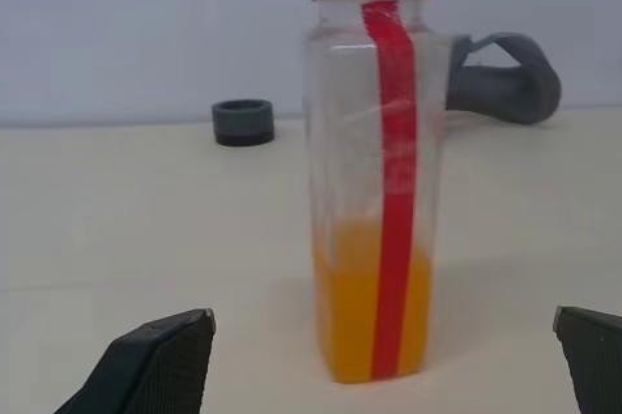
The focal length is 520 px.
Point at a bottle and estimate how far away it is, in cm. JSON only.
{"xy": [376, 72], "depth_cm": 17.0}
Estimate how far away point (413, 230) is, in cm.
19.9
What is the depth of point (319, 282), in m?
0.227
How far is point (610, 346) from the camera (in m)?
0.085
